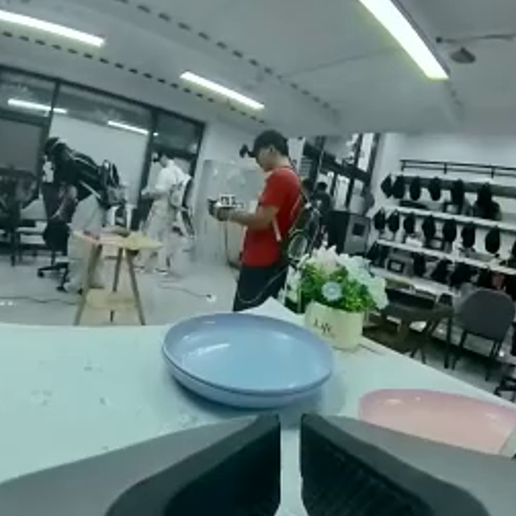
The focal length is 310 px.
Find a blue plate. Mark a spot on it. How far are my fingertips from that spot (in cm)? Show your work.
Where the fingertips would meet: at (311, 403), depth: about 11.0 cm
Blue plate: at (261, 361), depth: about 47.0 cm
Ahead = object depth - fingertip depth = 47.0 - 11.0 = 36.0 cm
Right of the fingertips: about -5.3 cm
Down from the fingertips: about 10.3 cm
Straight-line distance = sqrt(ahead^2 + right^2 + down^2) = sqrt(36.0^2 + (-5.3)^2 + 10.3^2) = 37.8 cm
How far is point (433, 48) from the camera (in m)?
2.022
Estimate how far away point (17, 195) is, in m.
3.758
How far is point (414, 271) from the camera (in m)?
3.444
